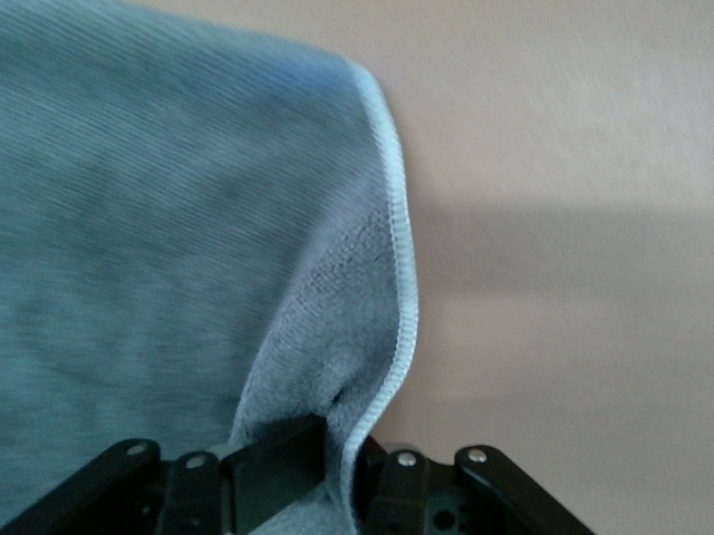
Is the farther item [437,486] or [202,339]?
[202,339]

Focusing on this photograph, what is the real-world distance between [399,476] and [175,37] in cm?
13.4

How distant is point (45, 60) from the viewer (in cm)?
12.4

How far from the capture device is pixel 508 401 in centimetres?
15.8

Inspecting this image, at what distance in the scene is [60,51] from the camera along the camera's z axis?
0.123 meters

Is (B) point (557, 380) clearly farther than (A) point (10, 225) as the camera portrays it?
Yes

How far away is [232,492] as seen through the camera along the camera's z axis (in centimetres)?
10.0

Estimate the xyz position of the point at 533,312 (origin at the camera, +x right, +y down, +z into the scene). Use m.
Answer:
(0.060, 0.015, 0.150)

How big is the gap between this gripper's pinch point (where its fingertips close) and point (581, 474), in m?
0.099

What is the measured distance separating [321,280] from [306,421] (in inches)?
1.73

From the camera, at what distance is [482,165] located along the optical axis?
13.7 centimetres

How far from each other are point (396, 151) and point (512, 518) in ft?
0.325

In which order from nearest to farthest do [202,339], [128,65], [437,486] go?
[437,486] < [128,65] < [202,339]

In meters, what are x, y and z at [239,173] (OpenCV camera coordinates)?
(-0.037, -0.030, 0.134)

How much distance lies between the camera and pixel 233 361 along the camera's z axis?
149 millimetres

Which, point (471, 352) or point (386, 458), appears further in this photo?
point (471, 352)

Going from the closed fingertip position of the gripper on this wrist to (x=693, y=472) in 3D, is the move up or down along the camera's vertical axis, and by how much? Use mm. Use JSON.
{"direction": "down", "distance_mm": 19}

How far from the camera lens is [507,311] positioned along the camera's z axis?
149 mm

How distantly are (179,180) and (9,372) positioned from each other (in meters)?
0.089

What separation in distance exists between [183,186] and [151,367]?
0.207 feet

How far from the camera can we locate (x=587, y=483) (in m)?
0.167

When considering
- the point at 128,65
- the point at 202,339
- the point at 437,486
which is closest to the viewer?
the point at 437,486

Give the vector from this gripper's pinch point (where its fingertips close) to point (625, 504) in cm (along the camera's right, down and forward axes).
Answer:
(11.6, 3.3, 0.5)

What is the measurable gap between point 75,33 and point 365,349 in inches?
4.89

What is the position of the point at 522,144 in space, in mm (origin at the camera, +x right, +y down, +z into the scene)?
(51, -40, 136)

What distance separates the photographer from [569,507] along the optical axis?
0.170 metres

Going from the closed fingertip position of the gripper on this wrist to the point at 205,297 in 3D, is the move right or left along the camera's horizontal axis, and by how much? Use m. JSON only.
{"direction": "left", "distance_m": 0.040}
